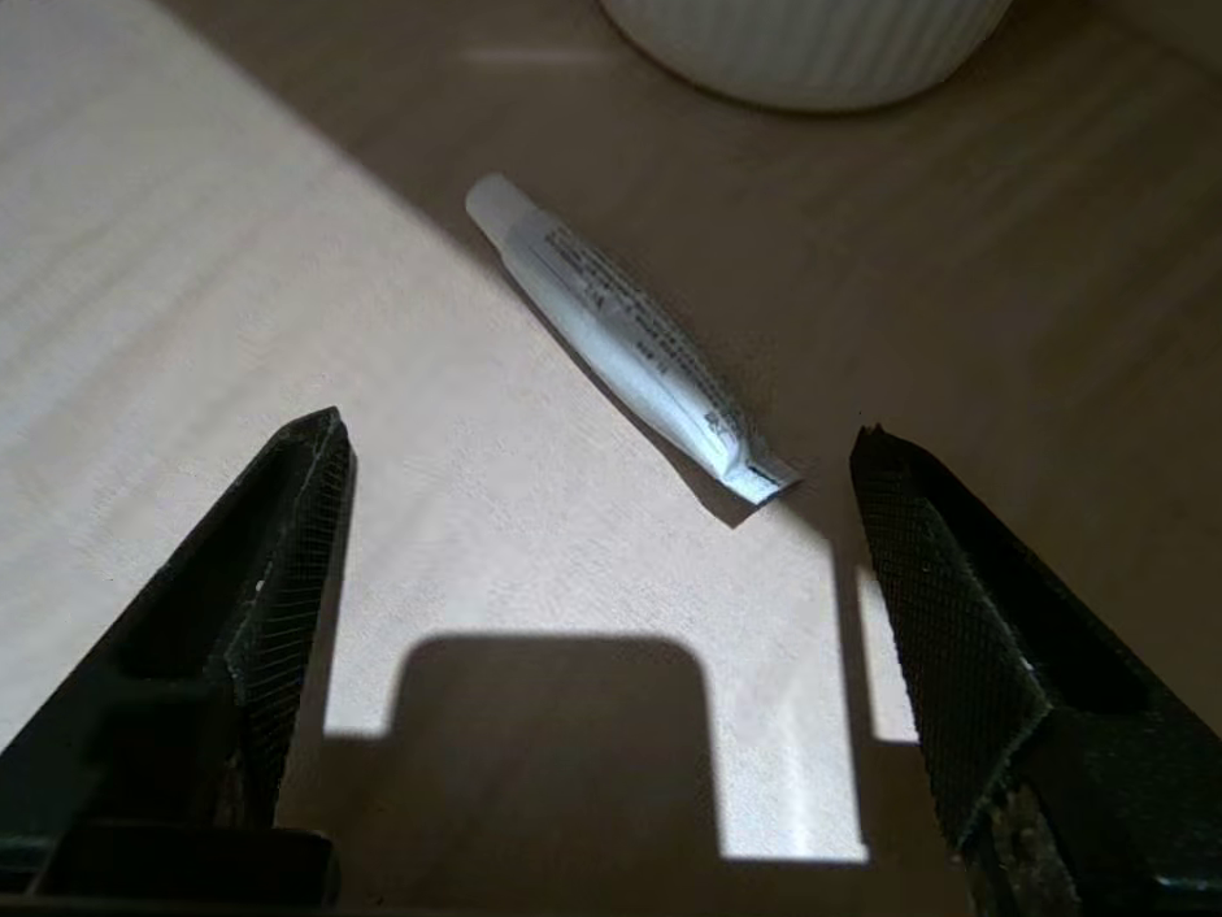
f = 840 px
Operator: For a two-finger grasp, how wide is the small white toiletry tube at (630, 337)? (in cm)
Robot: 1.6
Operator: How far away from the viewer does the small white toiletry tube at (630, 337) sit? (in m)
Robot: 0.135
